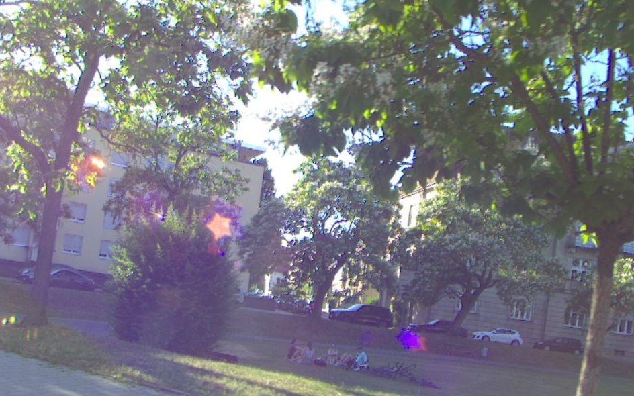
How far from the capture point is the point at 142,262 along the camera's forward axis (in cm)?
1283

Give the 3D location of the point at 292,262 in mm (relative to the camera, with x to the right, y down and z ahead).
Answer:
(-1623, 4064, 43079)

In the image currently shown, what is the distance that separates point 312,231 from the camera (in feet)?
128

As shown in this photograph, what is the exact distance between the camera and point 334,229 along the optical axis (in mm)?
40720

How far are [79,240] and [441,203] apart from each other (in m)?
32.4

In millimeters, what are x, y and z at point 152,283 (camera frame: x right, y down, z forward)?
(-3201, 1593, 12662)

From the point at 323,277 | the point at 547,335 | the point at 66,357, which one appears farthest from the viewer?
the point at 547,335

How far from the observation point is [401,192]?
310 inches

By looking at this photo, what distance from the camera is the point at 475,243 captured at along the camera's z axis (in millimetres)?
38553

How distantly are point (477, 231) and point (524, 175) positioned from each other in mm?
35350

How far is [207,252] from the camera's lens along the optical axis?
43.8 ft

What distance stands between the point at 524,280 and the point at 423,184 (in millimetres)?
34159

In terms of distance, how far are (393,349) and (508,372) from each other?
800 cm

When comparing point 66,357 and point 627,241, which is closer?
point 627,241

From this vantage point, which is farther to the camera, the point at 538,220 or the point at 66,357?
the point at 66,357

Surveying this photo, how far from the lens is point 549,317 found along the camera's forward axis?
6302 centimetres

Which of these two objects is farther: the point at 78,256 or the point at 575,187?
the point at 78,256

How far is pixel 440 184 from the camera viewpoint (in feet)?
25.8

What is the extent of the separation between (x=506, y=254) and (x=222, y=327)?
30.0 metres

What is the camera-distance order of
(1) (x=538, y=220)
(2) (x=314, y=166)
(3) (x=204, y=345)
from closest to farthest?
(2) (x=314, y=166) → (1) (x=538, y=220) → (3) (x=204, y=345)

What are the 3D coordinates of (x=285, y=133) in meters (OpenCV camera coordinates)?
(-0.29, -0.53, 5.93)

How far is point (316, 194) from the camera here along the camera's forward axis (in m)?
37.0

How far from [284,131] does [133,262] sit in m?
7.87
